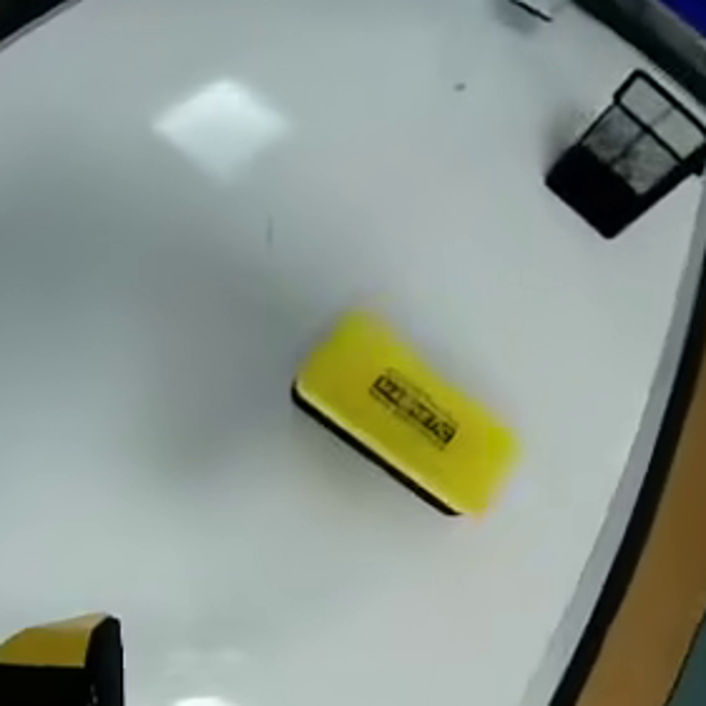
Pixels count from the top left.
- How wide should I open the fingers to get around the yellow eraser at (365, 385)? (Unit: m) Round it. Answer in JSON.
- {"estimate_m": 0.05}
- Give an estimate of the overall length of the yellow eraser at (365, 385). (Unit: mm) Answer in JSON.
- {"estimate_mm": 110}
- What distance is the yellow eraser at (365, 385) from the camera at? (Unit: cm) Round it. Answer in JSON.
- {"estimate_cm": 25}
